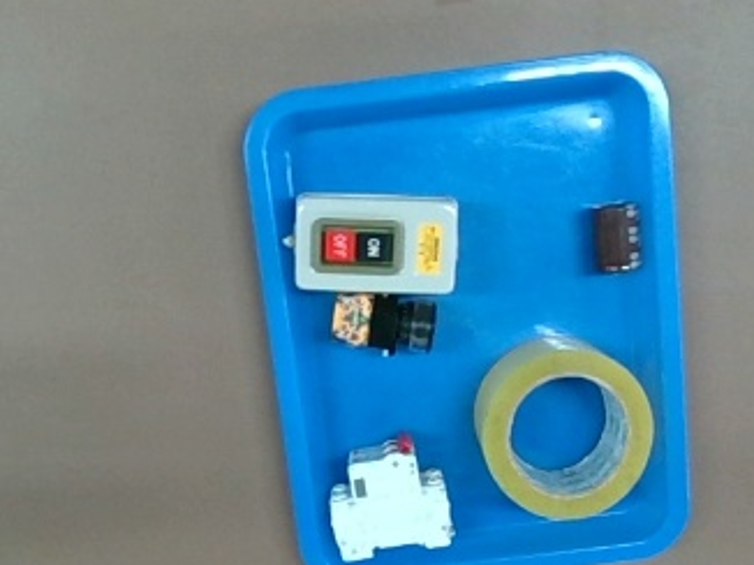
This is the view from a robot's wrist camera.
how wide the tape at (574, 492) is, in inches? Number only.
4.6

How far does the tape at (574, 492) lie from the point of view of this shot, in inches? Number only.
23.1

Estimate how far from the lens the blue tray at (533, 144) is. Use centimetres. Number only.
57.8

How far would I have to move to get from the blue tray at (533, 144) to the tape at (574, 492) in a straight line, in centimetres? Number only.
22.7

